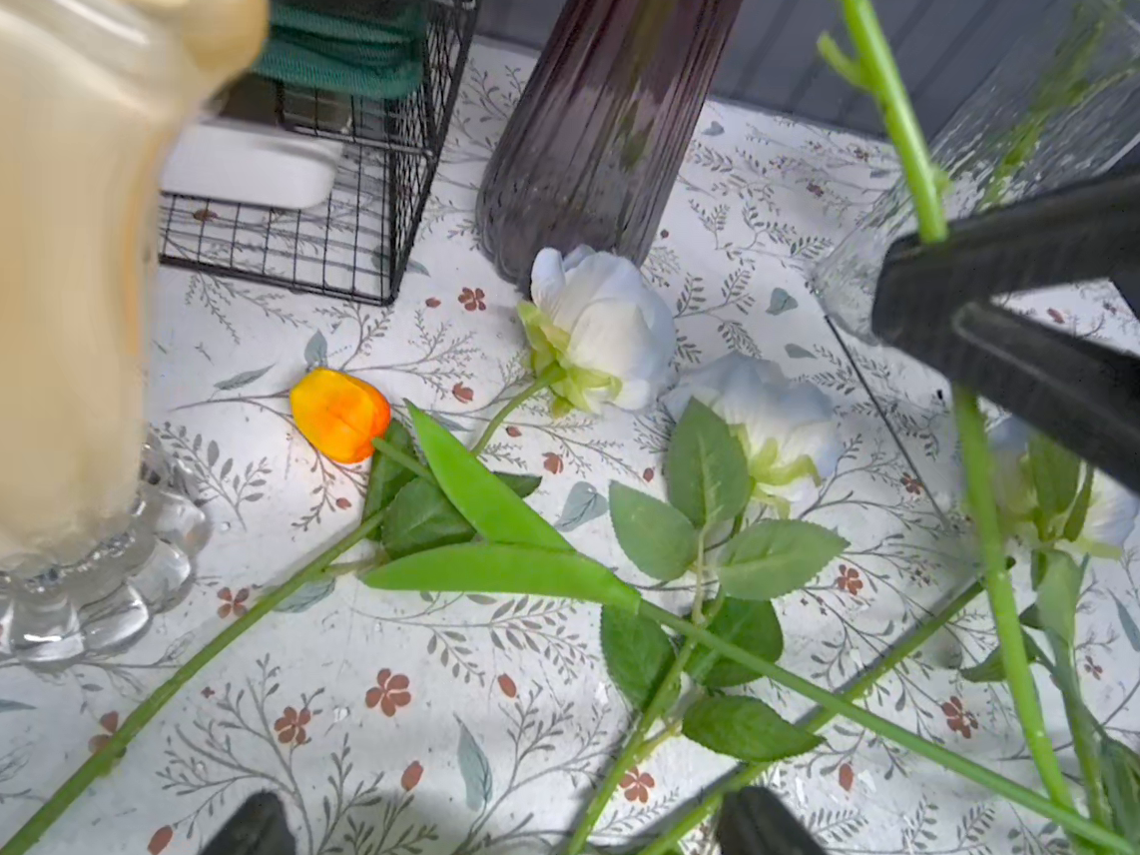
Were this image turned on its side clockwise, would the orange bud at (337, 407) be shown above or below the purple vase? Above.
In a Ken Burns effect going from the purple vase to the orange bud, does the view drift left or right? Left.
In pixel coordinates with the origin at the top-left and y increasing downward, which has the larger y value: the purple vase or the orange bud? The orange bud.
